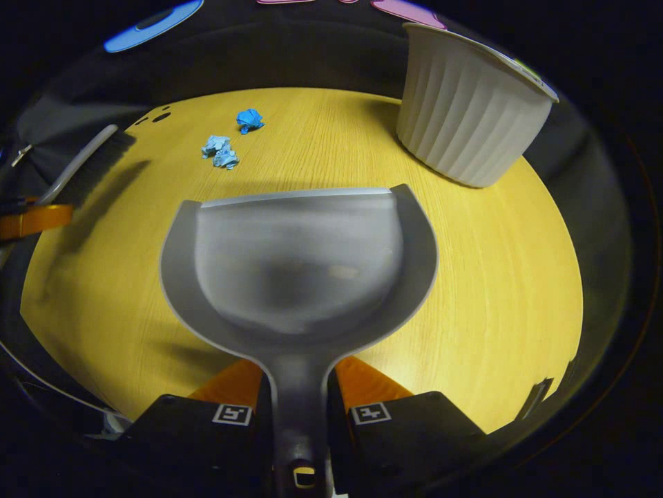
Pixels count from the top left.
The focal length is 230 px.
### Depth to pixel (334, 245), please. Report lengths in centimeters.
16.9

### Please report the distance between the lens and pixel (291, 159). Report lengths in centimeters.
23.1

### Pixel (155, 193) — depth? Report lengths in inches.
7.8

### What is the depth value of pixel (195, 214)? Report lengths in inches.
6.5

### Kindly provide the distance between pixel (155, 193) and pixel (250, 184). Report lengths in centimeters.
12.8

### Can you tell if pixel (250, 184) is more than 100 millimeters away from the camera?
Yes

